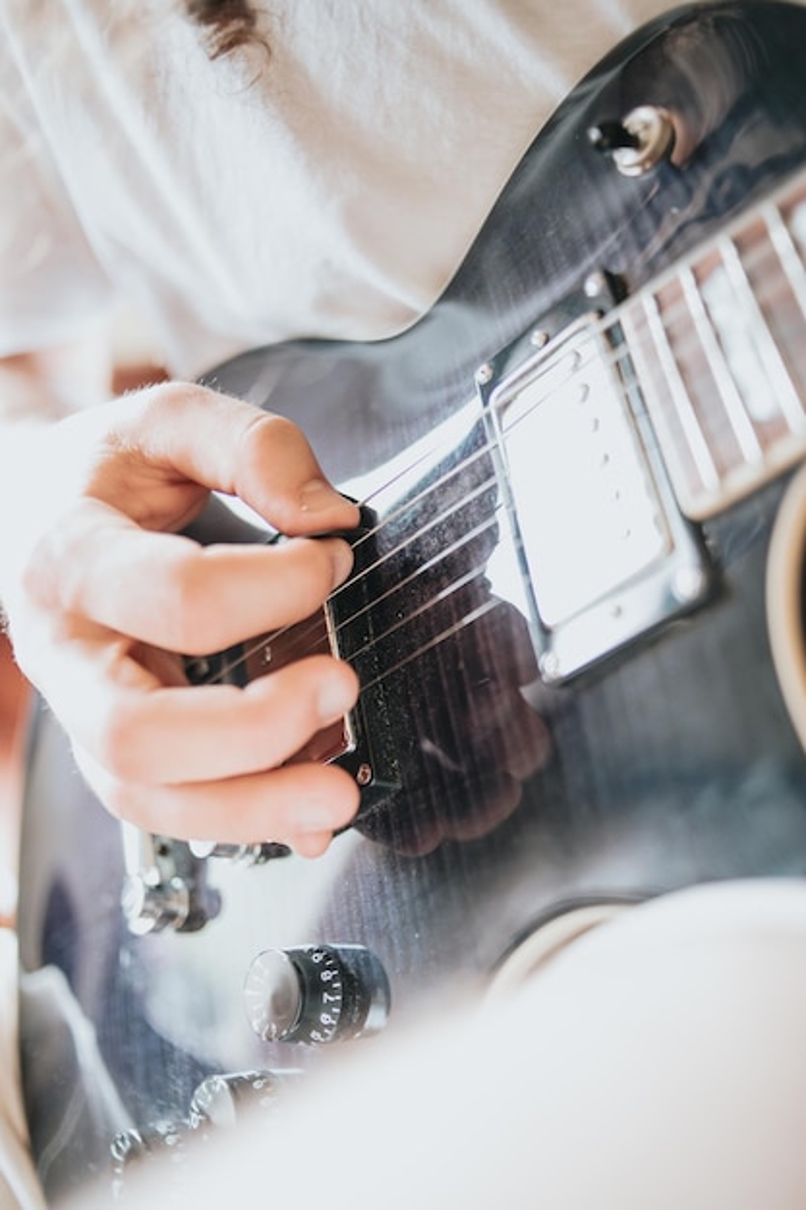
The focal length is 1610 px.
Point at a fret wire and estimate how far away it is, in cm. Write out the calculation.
Pixel: (677, 395)
Edges: (640, 294), (712, 489)
Size in pixels = sqrt((712 - 640)**2 + (489 - 294)**2) = 208 px
Actual size ~ 5.2 cm
Depth = focal length * actual size / size in pixels = 1610 * 5.2 / 208 = 40.2 cm
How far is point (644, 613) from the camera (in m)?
0.413
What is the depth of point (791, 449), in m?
0.375
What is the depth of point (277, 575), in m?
0.463
